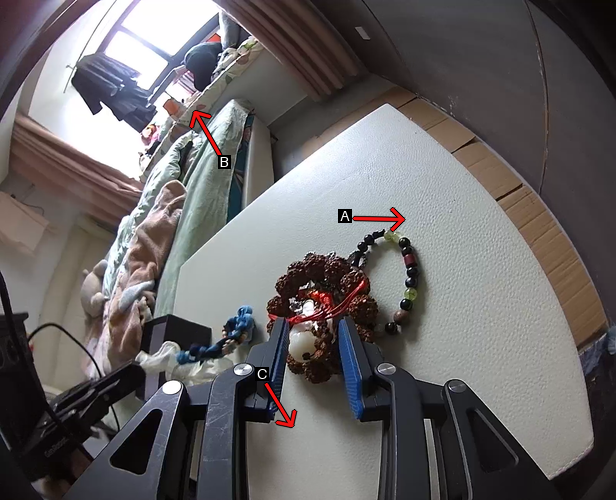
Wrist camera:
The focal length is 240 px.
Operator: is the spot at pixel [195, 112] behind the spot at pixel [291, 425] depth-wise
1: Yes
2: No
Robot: 1
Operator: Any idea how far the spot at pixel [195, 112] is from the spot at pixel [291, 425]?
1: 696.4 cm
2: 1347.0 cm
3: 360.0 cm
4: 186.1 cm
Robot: 4
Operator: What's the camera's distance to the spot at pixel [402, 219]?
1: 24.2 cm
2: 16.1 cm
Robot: 2
